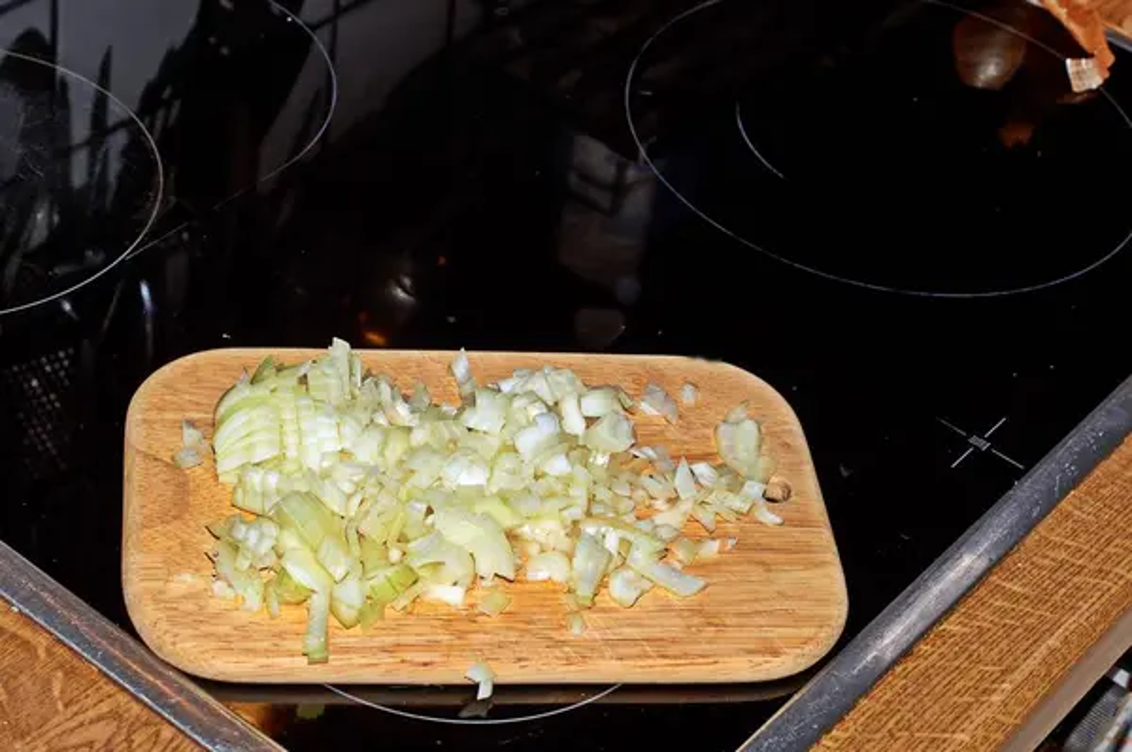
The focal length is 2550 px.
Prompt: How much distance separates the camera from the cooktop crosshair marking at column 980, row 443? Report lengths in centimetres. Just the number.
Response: 92.0

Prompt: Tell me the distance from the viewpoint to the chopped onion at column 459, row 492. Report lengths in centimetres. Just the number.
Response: 83.9

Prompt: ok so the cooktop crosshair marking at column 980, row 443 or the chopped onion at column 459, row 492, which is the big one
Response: chopped onion

